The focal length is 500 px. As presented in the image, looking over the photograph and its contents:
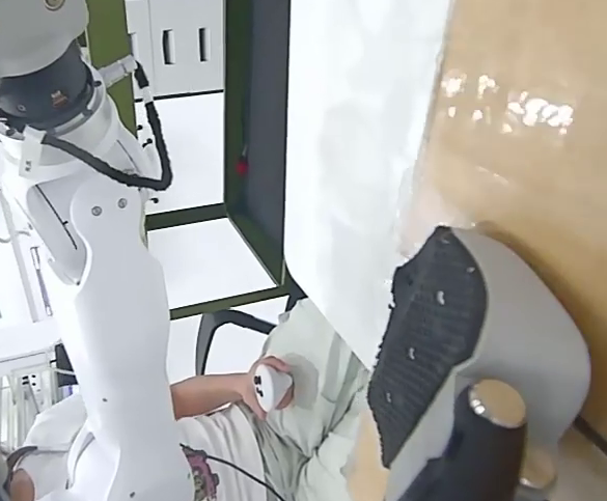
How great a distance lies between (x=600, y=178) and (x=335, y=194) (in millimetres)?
392

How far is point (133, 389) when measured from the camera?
39.7cm

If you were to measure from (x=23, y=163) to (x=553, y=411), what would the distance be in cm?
28.5

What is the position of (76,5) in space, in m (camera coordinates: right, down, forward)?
(-0.110, -0.119, 0.220)

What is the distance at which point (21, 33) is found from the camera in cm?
21.0

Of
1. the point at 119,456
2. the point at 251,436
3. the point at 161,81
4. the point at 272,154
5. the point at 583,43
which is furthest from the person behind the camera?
the point at 161,81

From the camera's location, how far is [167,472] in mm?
440

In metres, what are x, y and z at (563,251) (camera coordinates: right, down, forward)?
(0.041, 0.000, 0.085)

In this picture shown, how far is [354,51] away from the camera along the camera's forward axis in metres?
0.382

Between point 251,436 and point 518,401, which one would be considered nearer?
point 518,401

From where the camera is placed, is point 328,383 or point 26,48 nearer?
point 26,48

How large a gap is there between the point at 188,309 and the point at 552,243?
86.3 cm

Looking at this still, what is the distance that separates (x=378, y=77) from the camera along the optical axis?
36.8 centimetres

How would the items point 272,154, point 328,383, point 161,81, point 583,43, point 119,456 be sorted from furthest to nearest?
point 161,81, point 272,154, point 328,383, point 119,456, point 583,43

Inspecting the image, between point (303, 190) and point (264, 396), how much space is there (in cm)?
35.7

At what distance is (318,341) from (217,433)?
0.853ft

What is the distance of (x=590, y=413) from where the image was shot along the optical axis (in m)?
0.089

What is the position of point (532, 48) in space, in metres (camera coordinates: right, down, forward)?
(0.034, -0.031, 0.079)

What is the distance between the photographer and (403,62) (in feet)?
1.129

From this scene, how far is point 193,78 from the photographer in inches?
66.13

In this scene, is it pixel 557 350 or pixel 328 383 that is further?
pixel 328 383

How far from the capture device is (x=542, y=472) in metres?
0.080
